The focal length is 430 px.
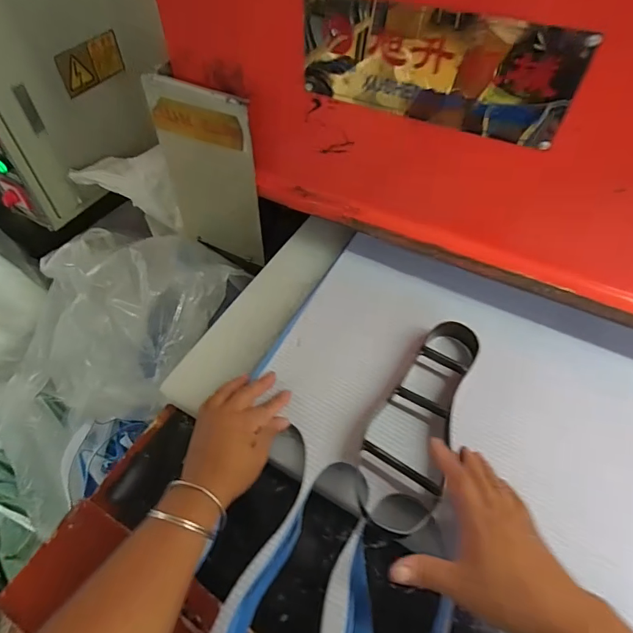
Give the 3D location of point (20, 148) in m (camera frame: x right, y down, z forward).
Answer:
(-0.577, -0.327, 0.811)

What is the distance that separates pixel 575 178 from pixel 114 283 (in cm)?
65.4

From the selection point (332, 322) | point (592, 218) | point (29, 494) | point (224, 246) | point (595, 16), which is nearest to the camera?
point (595, 16)

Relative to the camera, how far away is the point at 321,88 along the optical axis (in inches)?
19.63

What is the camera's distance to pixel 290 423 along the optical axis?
47.6 centimetres

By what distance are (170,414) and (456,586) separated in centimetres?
36.1

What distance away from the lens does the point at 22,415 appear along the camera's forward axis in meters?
0.650

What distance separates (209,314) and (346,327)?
0.227 metres

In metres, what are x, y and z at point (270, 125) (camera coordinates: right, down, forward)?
(-0.061, -0.250, 0.555)

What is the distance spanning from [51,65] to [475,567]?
1.034m

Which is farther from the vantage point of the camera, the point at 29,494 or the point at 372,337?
the point at 29,494

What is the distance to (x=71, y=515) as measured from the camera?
0.441 m

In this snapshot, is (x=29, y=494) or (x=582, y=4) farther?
(x=29, y=494)

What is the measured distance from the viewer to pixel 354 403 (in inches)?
19.52

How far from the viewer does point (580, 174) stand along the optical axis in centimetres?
42.9

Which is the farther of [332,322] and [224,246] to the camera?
[224,246]

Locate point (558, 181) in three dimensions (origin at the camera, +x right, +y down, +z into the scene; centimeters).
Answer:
(24.8, -13.8, 44.3)

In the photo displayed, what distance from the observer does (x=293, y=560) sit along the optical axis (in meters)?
0.433

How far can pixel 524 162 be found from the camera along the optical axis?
450 millimetres

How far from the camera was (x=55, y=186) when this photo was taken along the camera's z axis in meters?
0.887

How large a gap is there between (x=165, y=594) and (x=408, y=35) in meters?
0.536

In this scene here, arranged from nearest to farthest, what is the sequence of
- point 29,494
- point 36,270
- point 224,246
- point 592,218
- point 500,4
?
point 500,4, point 592,218, point 29,494, point 224,246, point 36,270

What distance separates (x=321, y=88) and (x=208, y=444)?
0.420m
